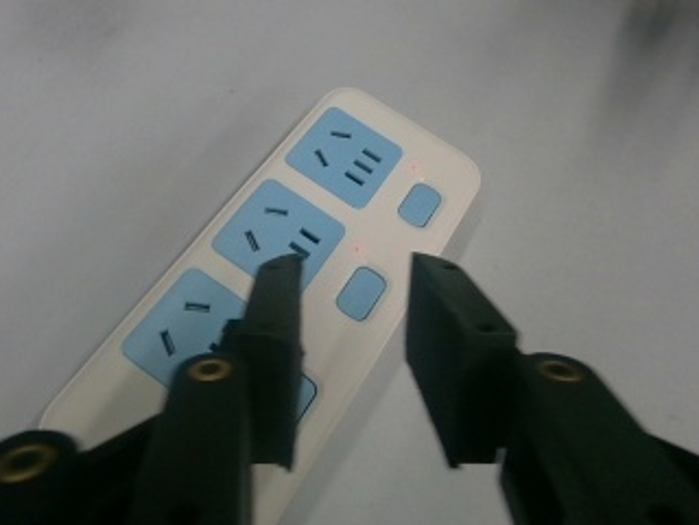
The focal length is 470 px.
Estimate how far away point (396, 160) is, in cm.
17.6
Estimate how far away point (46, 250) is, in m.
0.175
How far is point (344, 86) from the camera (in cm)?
22.5
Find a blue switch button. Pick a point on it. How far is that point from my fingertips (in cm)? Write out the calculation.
Where the fingertips would meet: pixel (355, 289), depth ≈ 11.2 cm
Blue switch button: pixel (365, 287), depth ≈ 15.5 cm
Forward = object depth - fingertip depth = 15.5 - 11.2 = 4.3 cm
Right of the fingertips ≈ 0.8 cm
Down from the fingertips ≈ 0.2 cm
Distance = √(forward² + right² + down²) = √(4.3² + 0.8² + 0.2²) = 4.4 cm
